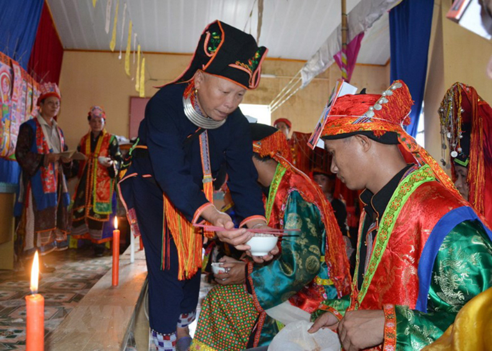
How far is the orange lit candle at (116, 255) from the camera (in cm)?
224.0
